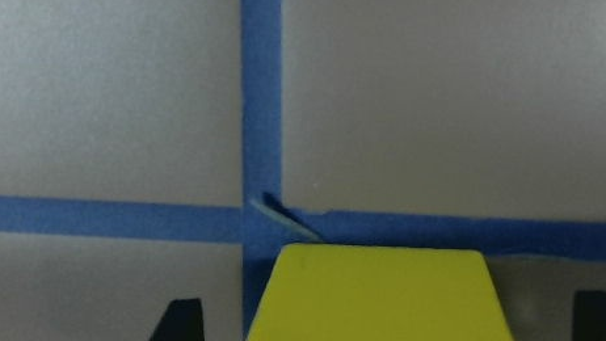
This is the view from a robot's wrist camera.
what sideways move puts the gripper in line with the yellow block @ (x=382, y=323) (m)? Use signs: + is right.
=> -0.003
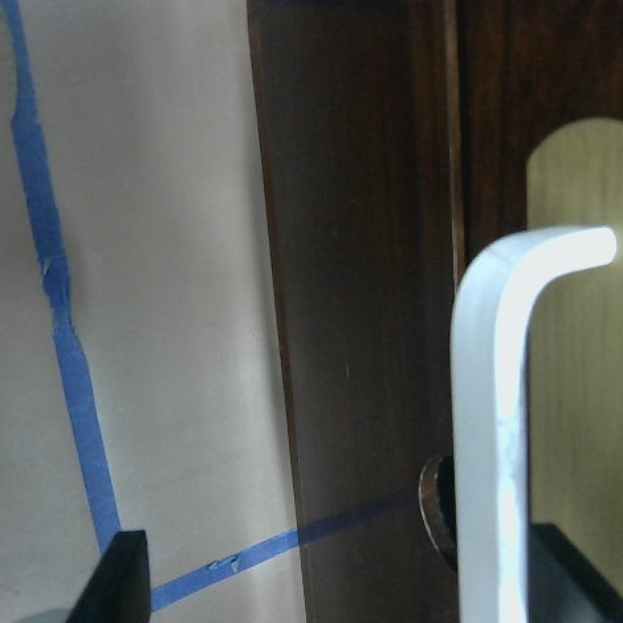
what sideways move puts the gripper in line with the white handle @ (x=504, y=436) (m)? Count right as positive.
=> +0.030
